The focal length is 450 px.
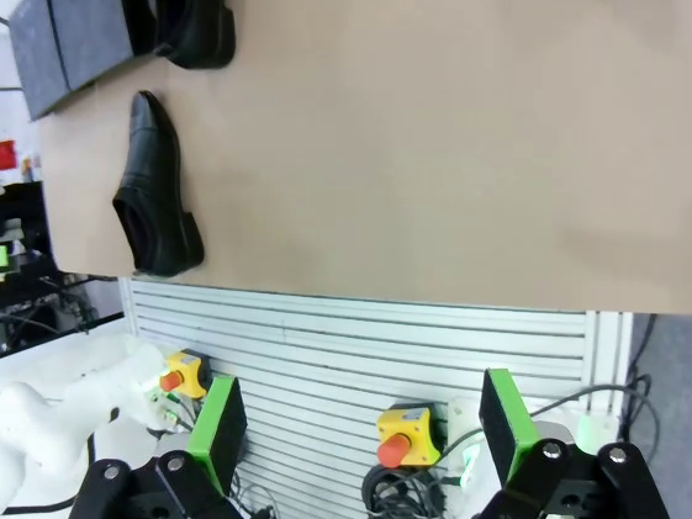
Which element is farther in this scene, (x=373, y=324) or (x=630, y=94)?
(x=373, y=324)

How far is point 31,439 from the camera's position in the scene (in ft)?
2.06

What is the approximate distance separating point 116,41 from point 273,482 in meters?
0.88

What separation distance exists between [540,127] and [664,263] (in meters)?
0.16

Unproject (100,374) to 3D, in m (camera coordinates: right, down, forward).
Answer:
(-0.529, 0.247, 0.848)

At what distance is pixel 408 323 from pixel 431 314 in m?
0.04

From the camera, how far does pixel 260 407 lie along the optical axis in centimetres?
83.4

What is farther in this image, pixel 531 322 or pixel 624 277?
pixel 531 322

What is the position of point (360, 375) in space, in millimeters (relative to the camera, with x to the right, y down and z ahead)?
(23, 182, 690)

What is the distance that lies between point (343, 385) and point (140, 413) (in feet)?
1.65

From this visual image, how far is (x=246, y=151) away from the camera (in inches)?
20.96

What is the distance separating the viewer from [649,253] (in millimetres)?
329

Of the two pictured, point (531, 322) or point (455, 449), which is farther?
point (455, 449)

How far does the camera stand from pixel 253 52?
49.6cm

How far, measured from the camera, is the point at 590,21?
12.17 inches

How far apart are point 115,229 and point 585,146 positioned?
731mm

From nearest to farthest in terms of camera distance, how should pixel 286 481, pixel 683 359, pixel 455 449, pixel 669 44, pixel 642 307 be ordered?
pixel 669 44 → pixel 642 307 → pixel 455 449 → pixel 286 481 → pixel 683 359

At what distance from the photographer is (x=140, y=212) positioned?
533 millimetres

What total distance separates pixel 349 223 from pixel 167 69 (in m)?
0.37

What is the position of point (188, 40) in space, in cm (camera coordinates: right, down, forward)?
(-18.1, -24.9, 44.8)

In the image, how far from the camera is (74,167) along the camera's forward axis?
779 millimetres

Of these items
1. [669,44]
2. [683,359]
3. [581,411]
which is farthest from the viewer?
[683,359]

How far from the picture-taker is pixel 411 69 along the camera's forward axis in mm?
406
